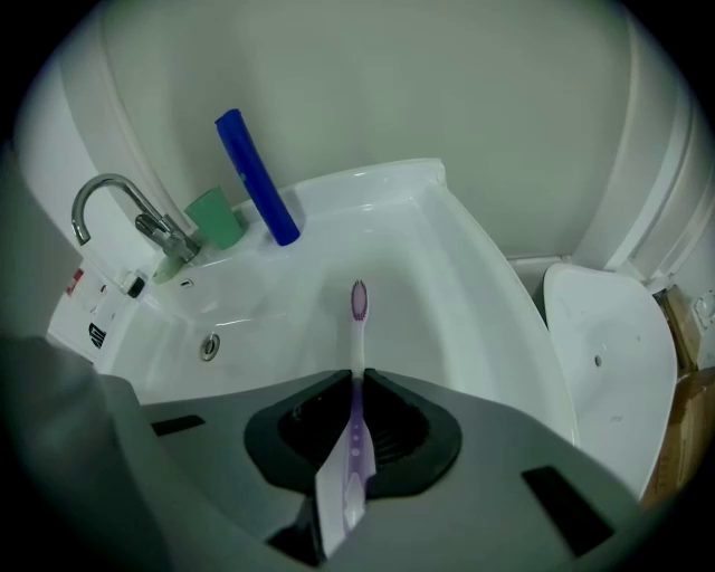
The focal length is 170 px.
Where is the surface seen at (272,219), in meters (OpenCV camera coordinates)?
(-0.112, -0.086, 0.198)

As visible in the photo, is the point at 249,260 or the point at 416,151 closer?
the point at 249,260

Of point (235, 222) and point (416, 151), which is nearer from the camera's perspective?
point (235, 222)

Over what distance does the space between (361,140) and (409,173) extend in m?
0.166

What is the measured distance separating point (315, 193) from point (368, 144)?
0.591 ft

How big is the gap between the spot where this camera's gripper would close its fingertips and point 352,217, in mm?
206

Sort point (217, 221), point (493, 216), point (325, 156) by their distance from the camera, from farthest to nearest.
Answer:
point (493, 216) > point (325, 156) > point (217, 221)

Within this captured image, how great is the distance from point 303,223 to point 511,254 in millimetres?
677

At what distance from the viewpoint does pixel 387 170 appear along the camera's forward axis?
0.710 ft

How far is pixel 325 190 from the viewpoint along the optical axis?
237 mm

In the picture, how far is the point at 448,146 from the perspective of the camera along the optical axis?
0.904ft

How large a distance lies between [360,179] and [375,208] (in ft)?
0.162

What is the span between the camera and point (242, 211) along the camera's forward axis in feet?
0.826

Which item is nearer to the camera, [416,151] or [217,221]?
[217,221]

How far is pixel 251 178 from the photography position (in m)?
0.154

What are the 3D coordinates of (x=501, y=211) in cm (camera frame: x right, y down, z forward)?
(40.6, -20.9, 37.2)

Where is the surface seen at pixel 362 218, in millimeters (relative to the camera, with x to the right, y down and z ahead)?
(6, -98, 238)

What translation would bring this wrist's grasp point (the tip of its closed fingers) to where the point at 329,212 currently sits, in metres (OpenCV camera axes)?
(-0.040, -0.170, 0.150)

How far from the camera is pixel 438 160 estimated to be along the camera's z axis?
0.204m

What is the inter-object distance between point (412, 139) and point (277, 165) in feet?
0.998

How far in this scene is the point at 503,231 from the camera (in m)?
0.419

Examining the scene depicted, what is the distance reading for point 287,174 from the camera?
1.113 feet

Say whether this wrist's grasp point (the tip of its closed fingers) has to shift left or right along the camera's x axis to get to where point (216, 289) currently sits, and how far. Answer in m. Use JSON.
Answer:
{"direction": "left", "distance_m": 0.264}

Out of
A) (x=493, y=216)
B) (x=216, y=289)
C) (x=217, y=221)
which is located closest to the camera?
(x=217, y=221)

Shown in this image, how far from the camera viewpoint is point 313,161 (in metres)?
0.319

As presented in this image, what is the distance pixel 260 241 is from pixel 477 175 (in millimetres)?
485
